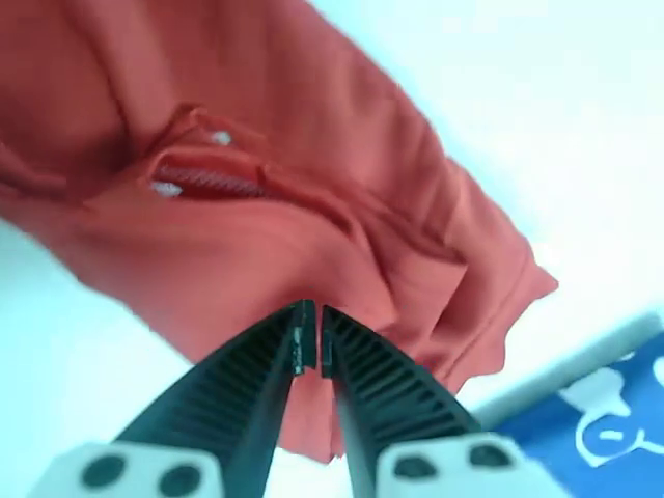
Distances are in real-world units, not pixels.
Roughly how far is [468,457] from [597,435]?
5.40 inches

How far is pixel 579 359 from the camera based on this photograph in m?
0.19

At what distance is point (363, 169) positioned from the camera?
0.485ft

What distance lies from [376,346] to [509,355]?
10.3 cm

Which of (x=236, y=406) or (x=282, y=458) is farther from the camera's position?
(x=282, y=458)

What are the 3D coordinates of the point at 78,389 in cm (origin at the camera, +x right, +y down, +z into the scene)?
(-10.6, 5.6, 18.8)

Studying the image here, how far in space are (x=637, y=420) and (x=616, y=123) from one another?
112 mm

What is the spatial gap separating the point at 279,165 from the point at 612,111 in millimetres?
115

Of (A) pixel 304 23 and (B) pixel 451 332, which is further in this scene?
(B) pixel 451 332

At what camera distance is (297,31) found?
13.8cm

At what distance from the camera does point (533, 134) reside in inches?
6.36

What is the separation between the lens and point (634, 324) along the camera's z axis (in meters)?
0.19

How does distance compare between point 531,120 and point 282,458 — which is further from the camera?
point 282,458

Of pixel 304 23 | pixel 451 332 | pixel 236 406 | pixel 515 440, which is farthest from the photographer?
pixel 515 440

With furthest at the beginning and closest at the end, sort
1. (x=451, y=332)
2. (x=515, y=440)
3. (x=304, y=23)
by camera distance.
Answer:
(x=515, y=440), (x=451, y=332), (x=304, y=23)

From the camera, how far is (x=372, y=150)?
0.15 m

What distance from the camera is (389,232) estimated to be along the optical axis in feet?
0.49

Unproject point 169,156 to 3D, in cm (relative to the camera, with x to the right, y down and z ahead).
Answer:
(-5.1, -2.7, 13.8)

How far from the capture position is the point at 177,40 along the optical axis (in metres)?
0.14

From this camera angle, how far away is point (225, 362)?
0.337ft

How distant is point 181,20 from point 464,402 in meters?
0.18

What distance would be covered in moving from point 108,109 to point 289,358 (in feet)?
0.30

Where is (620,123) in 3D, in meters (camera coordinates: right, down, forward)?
(0.096, -0.043, 0.162)
